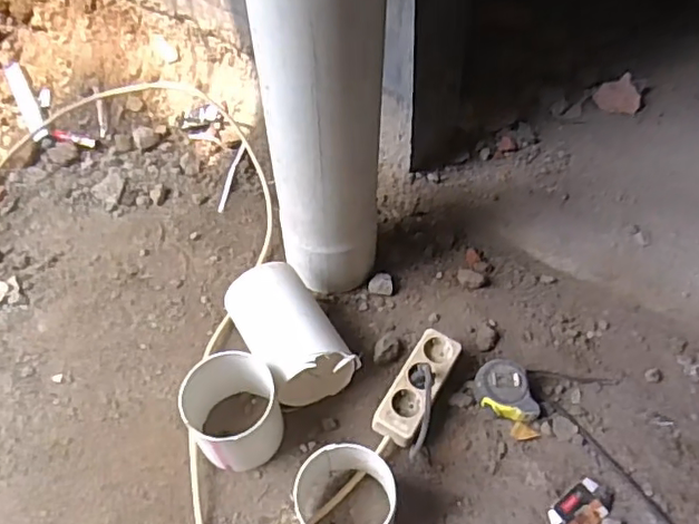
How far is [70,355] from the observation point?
97.7cm

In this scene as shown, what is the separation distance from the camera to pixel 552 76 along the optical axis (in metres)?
1.18

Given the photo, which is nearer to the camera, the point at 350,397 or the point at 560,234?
the point at 350,397

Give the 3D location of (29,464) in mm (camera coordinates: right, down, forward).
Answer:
(-427, 270, 874)

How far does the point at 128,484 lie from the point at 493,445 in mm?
480

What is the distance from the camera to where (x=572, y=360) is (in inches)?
36.21

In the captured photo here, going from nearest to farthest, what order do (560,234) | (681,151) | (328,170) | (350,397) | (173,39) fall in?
(328,170) → (350,397) → (560,234) → (681,151) → (173,39)

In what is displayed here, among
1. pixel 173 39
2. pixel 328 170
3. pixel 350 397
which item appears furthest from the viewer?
pixel 173 39

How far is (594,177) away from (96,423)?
2.818ft

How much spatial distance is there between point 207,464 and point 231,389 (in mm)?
115

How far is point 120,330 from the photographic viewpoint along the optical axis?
1.00 metres

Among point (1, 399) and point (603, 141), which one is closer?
point (1, 399)

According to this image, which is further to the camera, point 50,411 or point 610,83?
point 610,83

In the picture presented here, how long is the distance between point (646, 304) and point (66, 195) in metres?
1.00

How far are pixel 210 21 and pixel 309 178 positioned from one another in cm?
55.1

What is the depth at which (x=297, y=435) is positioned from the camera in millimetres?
876

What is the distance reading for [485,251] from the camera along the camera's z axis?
1041 millimetres

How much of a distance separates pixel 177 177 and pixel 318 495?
2.135ft

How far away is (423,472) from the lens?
83.0cm

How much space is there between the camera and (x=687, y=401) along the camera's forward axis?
87.1 cm

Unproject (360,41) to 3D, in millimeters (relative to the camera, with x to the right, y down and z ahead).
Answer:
(11, -217, 639)

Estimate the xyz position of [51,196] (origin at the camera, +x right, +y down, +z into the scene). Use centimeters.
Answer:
(-53.9, -11.8, 119.2)

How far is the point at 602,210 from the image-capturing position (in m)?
1.01
